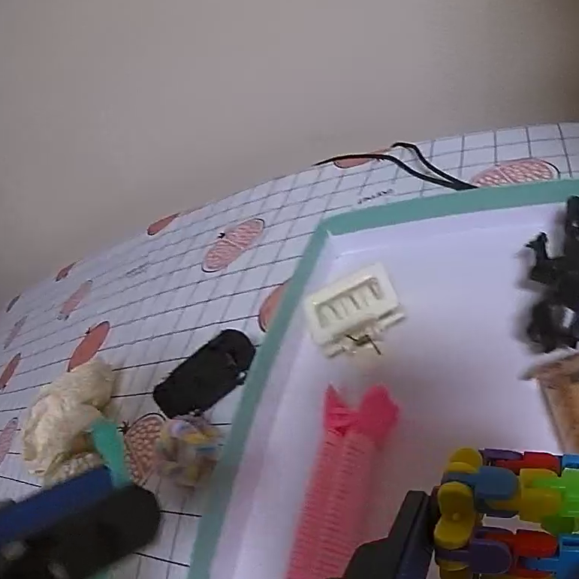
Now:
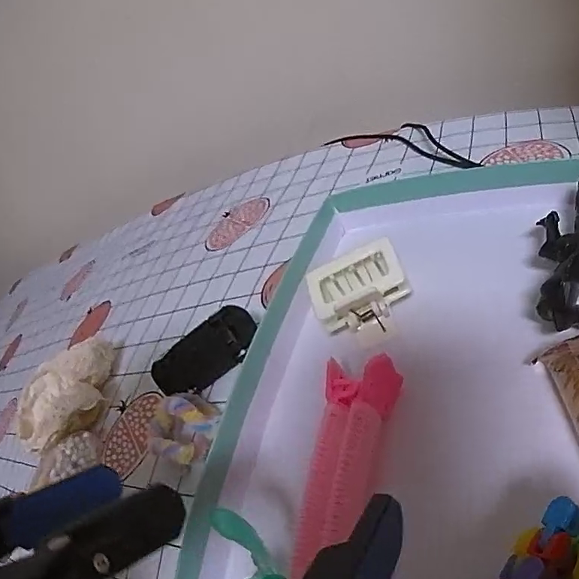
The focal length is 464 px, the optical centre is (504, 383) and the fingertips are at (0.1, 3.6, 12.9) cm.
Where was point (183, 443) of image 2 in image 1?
[186, 465]
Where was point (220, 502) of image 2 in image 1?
[225, 524]
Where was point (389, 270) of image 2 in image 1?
[383, 295]
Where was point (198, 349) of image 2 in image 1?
[199, 373]
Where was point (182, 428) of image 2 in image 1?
[185, 450]
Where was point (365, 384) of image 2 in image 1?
[361, 415]
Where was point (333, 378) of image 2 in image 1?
[330, 406]
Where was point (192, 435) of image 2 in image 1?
[195, 457]
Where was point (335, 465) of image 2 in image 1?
[331, 493]
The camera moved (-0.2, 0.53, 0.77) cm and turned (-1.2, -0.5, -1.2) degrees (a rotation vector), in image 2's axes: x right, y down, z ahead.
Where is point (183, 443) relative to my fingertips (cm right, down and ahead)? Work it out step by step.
Same point in image 1: (186, 465)
Lens distortion: too large to triangulate
Depth by eye ≈ 20.1 cm
Right of the camera ≈ -17.0 cm
Down from the camera ≈ 3.2 cm
From the fingertips = (right, down, depth) - fingertips = (-17.0, 3.2, 20.1) - (0.1, 3.6, 12.9) = (-17.1, -0.4, 7.2) cm
Is that point where the fingertips would close? no
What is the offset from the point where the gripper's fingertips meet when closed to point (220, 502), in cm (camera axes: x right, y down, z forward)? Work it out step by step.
Same point in image 1: (225, 524)
Lens distortion: too large to triangulate
Depth by eye ≈ 17.7 cm
Right of the camera ≈ -12.9 cm
Down from the camera ≈ 5.4 cm
From the fingertips = (right, down, depth) - fingertips = (-12.9, 5.4, 17.7) - (0.1, 3.6, 12.9) = (-13.0, 1.8, 4.8) cm
Is that point where the fingertips would close? no
